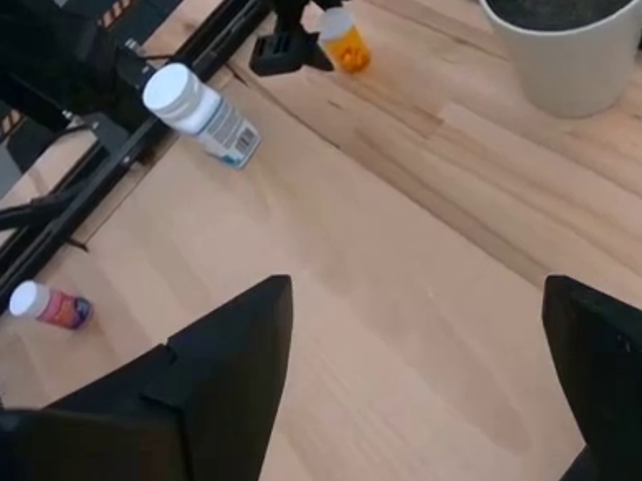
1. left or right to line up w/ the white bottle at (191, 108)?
left
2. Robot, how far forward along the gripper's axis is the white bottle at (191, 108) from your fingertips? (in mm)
279 mm
